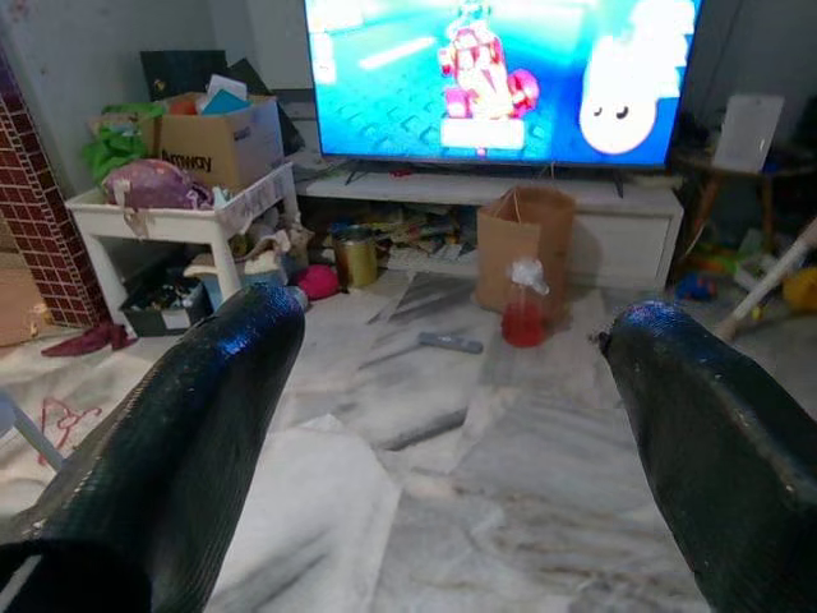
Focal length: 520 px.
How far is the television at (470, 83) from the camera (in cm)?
155.7
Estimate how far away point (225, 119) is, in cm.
133.5
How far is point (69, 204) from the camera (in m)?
1.373
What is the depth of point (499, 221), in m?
1.349
